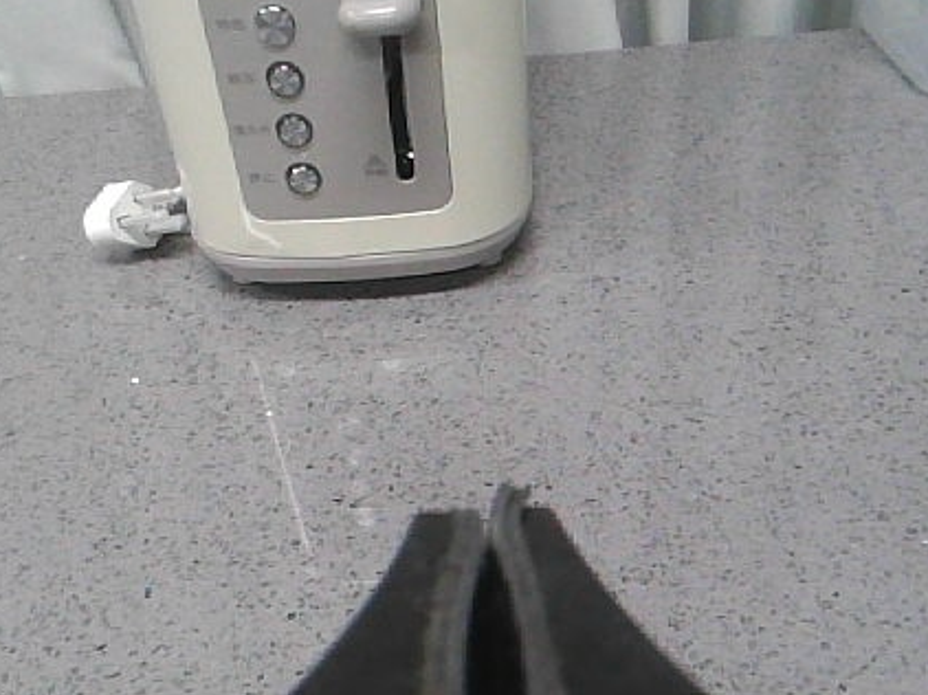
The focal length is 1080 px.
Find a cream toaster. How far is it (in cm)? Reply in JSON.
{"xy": [330, 1], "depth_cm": 37.9}
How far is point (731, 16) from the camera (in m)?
0.685
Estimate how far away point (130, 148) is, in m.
0.599
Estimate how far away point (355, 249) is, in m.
0.442
